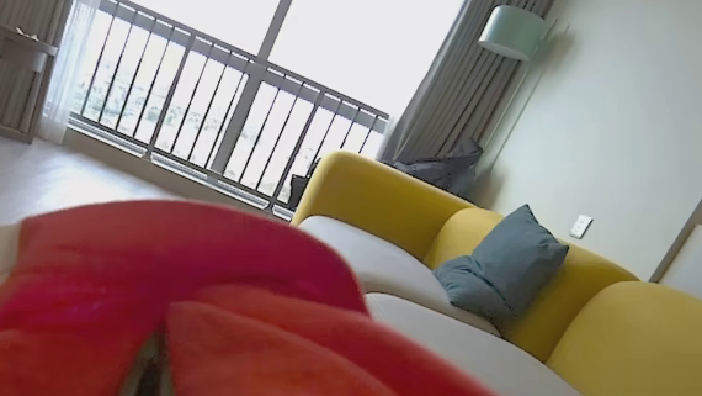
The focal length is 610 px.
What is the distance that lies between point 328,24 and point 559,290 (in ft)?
7.670

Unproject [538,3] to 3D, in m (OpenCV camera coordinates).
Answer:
(0.946, -1.011, 3.681)

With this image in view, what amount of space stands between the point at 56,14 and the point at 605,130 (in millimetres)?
2626

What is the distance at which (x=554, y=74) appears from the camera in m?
3.284

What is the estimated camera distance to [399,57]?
378.4 centimetres

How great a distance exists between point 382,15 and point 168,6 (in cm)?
122.7

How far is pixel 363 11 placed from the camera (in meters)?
3.724

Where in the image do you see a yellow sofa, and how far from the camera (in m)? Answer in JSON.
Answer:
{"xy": [696, 385], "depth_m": 1.364}

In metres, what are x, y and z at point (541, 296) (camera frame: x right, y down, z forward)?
(0.508, 0.280, 1.870)

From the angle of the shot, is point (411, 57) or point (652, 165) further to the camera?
point (411, 57)

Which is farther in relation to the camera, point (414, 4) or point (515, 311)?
point (414, 4)

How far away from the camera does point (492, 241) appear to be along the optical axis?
2.161 meters

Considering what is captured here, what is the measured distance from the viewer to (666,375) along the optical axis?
4.721ft

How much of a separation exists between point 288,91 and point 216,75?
1.443 feet

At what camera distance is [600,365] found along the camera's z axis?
1.618 metres

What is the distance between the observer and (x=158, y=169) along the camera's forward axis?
3526 mm

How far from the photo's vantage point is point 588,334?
1.726 meters

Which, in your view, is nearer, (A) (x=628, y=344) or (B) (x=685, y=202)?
(A) (x=628, y=344)
